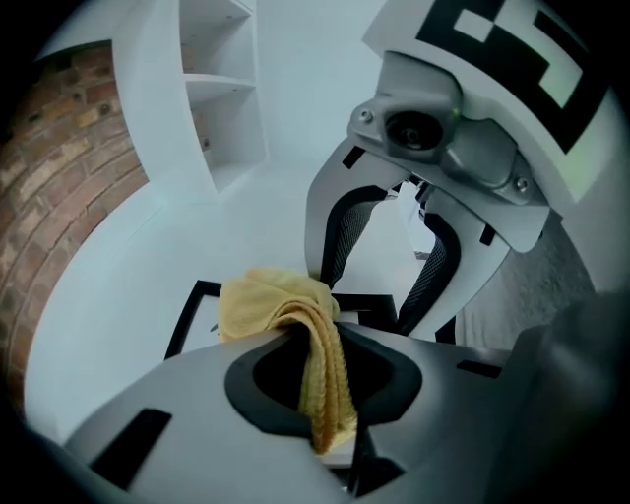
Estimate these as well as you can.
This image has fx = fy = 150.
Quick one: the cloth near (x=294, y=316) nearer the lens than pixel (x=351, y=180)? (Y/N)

N

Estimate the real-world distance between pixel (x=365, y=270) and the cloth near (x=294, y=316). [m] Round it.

Roughly 0.10 m

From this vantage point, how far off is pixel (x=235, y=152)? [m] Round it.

Roughly 0.41 m

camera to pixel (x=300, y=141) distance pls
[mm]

Roughly 393 mm

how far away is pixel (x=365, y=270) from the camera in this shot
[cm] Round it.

Roughly 16 cm

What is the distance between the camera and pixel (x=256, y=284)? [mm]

Roughly 116 mm

